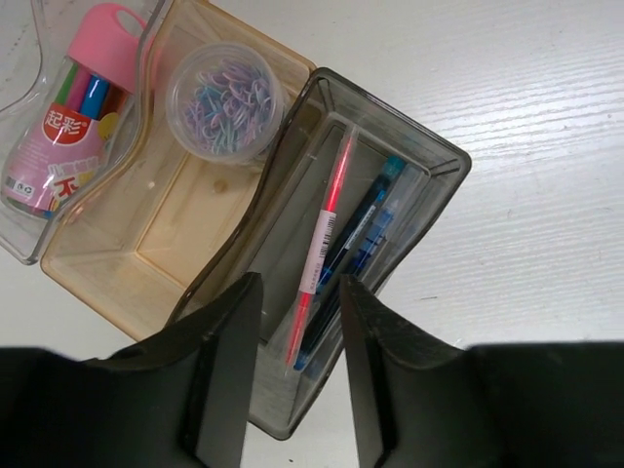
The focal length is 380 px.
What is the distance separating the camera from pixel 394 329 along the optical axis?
0.294ft

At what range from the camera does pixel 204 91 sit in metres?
0.188

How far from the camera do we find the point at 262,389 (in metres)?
0.207

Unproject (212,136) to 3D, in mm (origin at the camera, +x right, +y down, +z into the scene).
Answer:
(-51, -51, 189)

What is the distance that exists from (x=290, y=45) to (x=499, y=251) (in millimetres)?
174

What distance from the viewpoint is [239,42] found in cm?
17.4

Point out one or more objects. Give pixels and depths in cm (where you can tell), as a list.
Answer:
- bluish pen (378, 230): 22.4 cm
- pink pen (327, 224): 21.8 cm
- pink-topped bottle (73, 107): 21.3 cm
- clear divided box (429, 161)

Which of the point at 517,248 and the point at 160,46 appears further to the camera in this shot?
the point at 517,248

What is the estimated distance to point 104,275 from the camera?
0.220 meters

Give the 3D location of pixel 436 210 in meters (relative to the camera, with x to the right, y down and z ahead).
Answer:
(0.053, -0.013, 0.165)

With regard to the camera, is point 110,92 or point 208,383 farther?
point 110,92

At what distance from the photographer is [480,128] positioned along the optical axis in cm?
21.5

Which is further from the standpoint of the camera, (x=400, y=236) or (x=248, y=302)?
(x=400, y=236)

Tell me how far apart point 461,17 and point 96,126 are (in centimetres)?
21.8

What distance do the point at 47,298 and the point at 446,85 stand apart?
307 mm

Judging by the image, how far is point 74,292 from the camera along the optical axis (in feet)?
0.641

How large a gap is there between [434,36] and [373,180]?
8.8 cm

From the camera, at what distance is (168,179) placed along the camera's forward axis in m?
0.248
